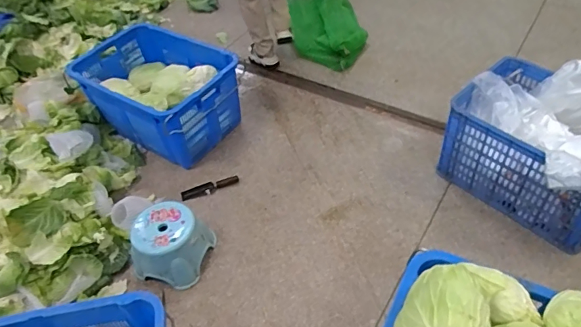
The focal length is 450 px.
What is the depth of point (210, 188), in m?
1.871
